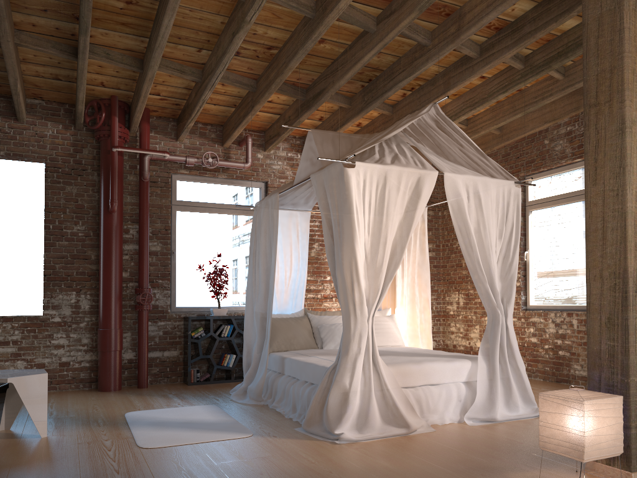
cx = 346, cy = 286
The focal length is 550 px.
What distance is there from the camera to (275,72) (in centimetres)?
546

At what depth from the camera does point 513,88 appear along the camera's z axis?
228 inches

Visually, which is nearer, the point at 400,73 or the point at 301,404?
the point at 301,404

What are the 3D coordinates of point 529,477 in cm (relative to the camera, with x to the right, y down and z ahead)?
(106, 110, 316)

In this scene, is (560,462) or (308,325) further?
(308,325)

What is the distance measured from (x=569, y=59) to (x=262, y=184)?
13.6 ft

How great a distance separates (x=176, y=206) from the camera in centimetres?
709

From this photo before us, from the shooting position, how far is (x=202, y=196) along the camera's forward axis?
23.8 feet

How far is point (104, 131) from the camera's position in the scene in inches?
249

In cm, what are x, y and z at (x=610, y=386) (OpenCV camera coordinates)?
(151, 57, 313)

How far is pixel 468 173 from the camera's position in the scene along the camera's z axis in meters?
4.74

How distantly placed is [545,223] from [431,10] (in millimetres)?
3348

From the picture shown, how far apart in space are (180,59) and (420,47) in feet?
7.81

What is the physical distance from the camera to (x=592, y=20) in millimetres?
3268

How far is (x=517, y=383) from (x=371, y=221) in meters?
1.98

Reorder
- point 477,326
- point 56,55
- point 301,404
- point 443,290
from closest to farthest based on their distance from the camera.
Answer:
point 301,404, point 56,55, point 477,326, point 443,290

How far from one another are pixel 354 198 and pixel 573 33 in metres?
2.80

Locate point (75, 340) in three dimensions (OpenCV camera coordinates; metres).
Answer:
(-3.18, 0.63, 6.46)

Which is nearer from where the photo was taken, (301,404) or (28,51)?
(301,404)

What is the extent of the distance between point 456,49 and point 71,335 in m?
5.26

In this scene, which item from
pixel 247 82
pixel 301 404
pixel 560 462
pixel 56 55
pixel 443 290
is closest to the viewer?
pixel 560 462

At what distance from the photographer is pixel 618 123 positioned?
10.2ft

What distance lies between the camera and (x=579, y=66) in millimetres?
5741
